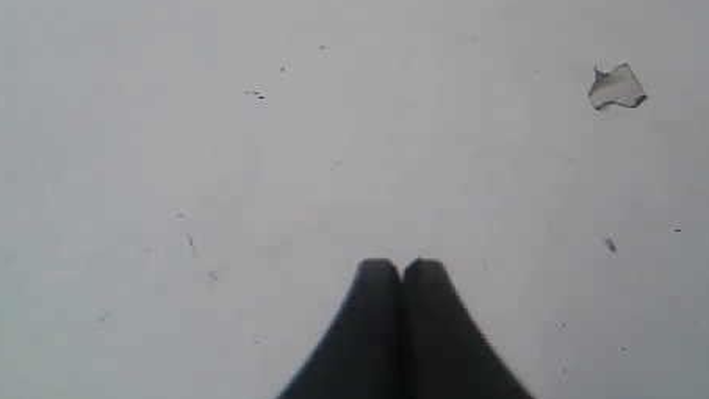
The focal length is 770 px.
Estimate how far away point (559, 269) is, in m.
0.247
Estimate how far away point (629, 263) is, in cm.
24.6
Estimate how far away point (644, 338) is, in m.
0.230
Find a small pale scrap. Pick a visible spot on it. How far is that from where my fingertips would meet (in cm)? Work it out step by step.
Where the fingertips would meet: pixel (401, 316), depth ≈ 12.0 cm
Small pale scrap: pixel (617, 86), depth ≈ 29.5 cm
Ahead = object depth − fingertip depth = 29.5 − 12.0 = 17.5 cm
Right of the fingertips ≈ 8.5 cm
Down from the fingertips ≈ -4.1 cm
Total distance = √(ahead² + right² + down²) = √(17.5² + 8.5² + (-4.1)²) = 19.9 cm
